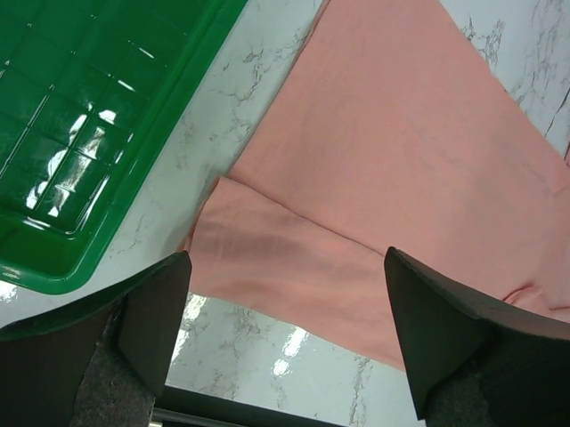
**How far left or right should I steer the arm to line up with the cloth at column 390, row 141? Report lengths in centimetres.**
Right 10.2 centimeters

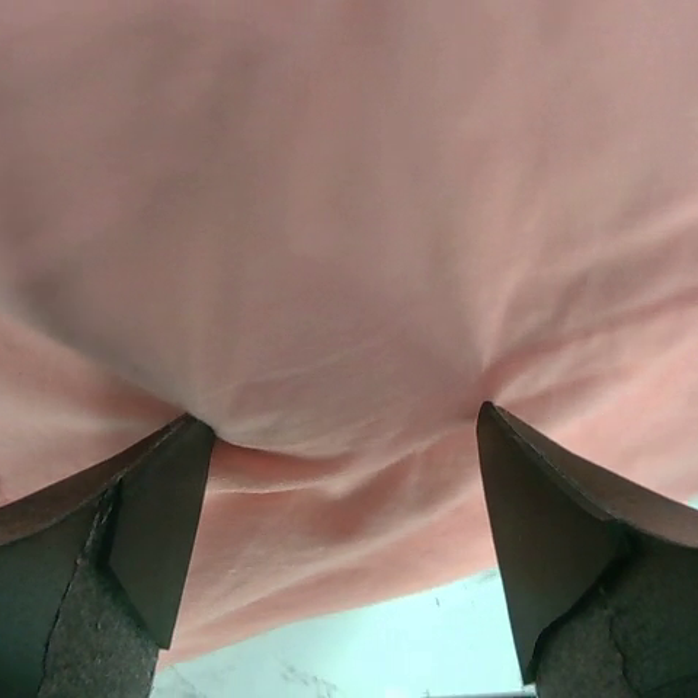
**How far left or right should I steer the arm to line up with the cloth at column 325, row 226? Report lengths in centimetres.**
Left 0.3 centimeters

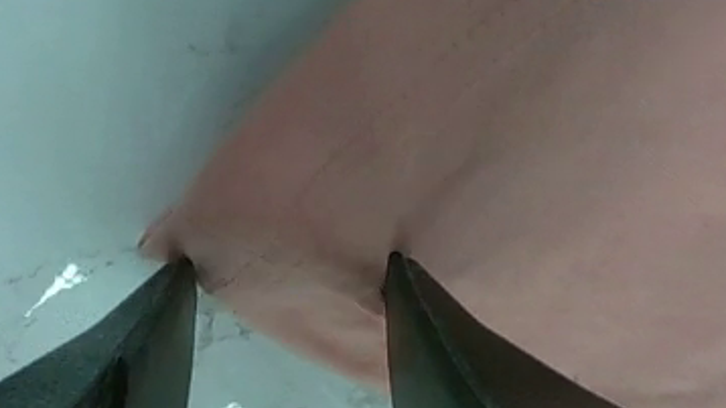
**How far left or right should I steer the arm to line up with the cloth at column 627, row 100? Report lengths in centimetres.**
Right 5.8 centimeters

